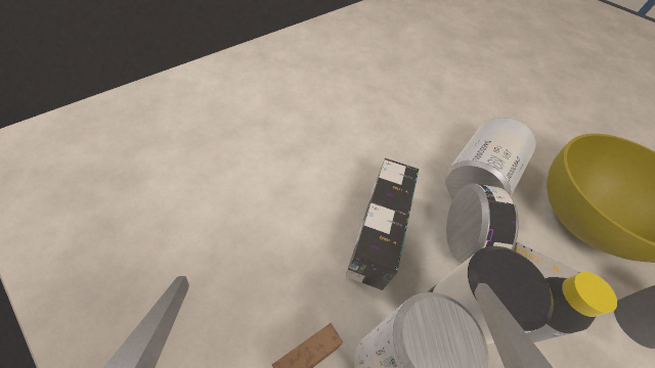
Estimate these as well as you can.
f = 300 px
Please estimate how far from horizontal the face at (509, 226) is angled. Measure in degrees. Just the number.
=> 29
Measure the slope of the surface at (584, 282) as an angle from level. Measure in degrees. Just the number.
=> 0
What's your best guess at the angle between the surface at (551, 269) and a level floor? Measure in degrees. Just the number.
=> 0
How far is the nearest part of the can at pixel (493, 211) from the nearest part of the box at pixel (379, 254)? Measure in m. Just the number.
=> 0.049
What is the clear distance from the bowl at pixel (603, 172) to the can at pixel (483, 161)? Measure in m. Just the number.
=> 0.023
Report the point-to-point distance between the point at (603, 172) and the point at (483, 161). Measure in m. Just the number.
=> 0.206
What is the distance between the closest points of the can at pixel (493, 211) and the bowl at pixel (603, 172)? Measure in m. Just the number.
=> 0.078
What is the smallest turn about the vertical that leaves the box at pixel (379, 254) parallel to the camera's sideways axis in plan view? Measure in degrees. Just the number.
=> 71
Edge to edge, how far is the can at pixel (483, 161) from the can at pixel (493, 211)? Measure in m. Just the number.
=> 0.006
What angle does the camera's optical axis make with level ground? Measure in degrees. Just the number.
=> 54
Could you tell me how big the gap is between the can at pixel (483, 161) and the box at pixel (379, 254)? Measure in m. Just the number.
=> 0.047
